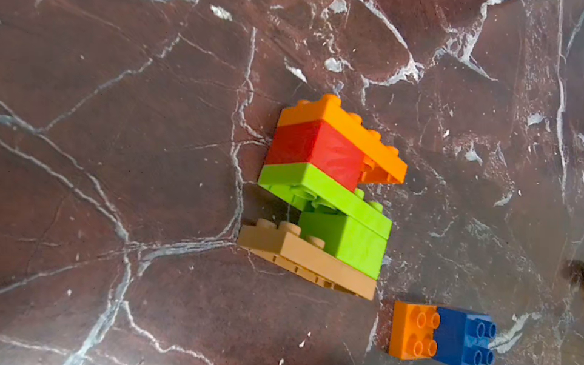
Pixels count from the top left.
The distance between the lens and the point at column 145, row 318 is 0.156 metres.
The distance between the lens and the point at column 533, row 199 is 0.412 metres.
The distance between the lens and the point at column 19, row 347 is 0.125 metres.
